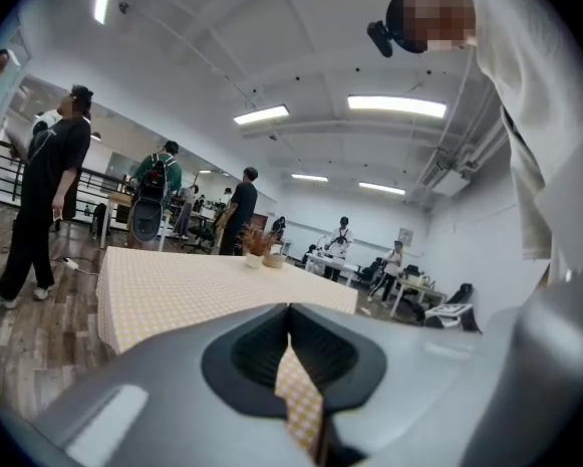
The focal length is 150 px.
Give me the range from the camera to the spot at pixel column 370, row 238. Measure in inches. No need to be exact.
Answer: Around 190 inches
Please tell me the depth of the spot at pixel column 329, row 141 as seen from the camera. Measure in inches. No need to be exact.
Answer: Around 132 inches
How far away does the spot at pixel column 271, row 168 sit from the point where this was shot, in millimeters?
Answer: Around 5496 millimeters
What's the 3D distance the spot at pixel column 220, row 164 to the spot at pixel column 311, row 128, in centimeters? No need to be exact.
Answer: Around 254 centimeters
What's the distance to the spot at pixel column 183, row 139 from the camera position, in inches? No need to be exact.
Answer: Around 100 inches
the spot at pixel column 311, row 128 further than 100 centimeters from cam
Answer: Yes
